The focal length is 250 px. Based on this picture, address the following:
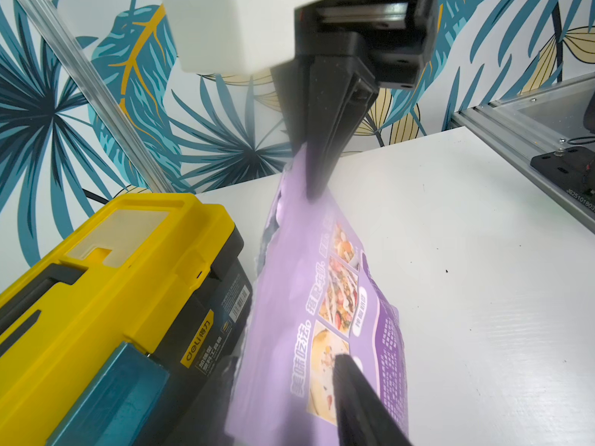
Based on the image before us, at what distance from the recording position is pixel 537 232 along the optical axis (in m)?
0.341

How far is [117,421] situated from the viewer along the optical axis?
17.5 cm

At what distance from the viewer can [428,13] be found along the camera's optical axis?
0.375 feet

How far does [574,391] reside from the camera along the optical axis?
0.227 meters

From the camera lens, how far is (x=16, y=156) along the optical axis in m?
0.373

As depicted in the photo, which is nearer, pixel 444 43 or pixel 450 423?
pixel 450 423

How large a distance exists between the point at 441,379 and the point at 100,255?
0.346m

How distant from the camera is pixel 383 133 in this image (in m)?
0.619

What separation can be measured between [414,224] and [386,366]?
0.286m

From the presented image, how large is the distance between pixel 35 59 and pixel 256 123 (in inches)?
16.09

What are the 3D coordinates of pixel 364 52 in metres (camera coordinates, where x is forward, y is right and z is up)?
(0.136, 0.035, 0.085)

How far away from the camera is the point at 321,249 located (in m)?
0.150

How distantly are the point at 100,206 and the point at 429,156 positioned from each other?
66.7 centimetres

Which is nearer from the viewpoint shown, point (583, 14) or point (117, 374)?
point (117, 374)

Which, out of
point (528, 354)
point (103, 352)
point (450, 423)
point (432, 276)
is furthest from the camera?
point (432, 276)

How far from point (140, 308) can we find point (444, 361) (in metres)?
0.288

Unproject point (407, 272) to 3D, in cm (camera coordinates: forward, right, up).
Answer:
(34.5, 14.4, -6.1)

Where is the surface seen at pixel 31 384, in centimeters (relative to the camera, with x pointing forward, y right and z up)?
(14.6, -16.1, -9.1)

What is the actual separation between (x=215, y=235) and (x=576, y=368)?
0.348 metres

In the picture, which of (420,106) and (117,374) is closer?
(117,374)

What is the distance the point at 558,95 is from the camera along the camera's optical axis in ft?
1.752

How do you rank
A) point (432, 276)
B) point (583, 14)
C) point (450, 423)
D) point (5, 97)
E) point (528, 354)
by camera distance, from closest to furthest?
point (450, 423)
point (528, 354)
point (432, 276)
point (5, 97)
point (583, 14)

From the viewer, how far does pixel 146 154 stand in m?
0.616
